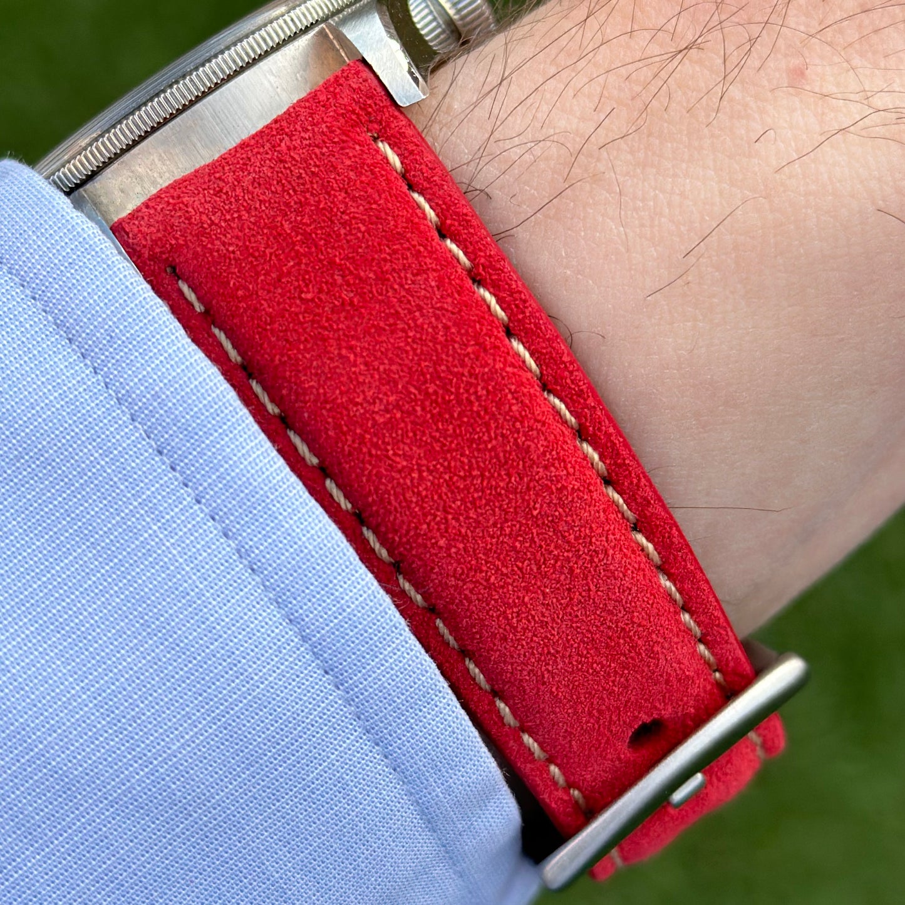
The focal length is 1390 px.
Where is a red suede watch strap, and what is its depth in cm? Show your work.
Position in the image: (455, 448)
Endpoints: (243, 144), (705, 806)
Size in pixels = √((705 − 243)² + (806 − 144)²) = 807 px
Real size ≈ 5.2 cm
Distance = focal length × real size / size in pixels = 1390 × 5.2 / 807 = 9.0 cm
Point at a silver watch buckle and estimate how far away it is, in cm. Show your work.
Position in the image: (679, 766)
Endpoints: (546, 885), (801, 659)
Size in pixels = √((801 − 546)² + (885 − 659)²) = 341 px
Real size ≈ 2.4 cm
Distance = focal length × real size / size in pixels = 1390 × 2.4 / 341 = 9.8 cm
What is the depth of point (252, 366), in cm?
8.9
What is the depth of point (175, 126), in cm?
9.5
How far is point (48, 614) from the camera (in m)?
0.083
